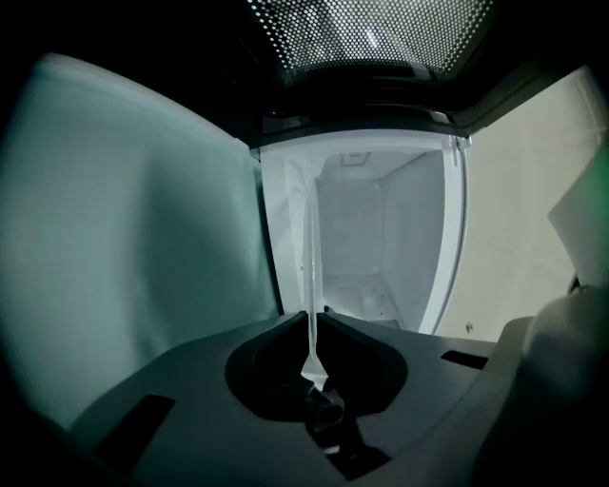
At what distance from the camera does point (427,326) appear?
153 mm
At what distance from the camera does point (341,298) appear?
322 mm
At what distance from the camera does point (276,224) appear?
164 mm
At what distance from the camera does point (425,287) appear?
157 mm
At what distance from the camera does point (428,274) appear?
153 mm
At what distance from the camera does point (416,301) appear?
177 mm
